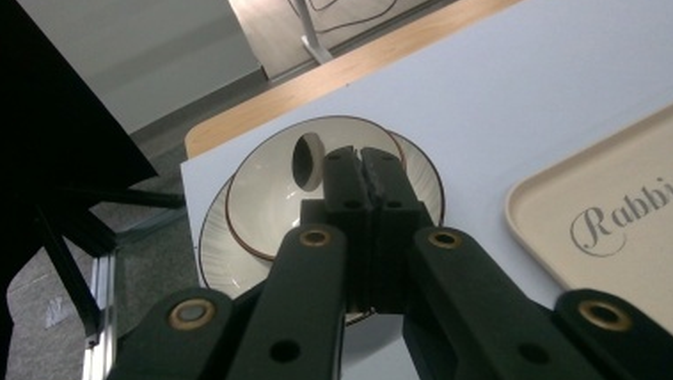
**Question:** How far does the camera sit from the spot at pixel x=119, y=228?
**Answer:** 1365 mm

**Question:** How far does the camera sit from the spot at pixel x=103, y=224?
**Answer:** 1281 mm

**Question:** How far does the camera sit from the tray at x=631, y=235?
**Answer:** 234 mm

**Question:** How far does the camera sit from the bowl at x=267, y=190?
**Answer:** 271 mm

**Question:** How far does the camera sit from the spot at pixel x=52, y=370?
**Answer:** 1066 mm

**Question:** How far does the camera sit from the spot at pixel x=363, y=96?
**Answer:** 401 mm

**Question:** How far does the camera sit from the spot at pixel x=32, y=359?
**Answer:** 1106 mm

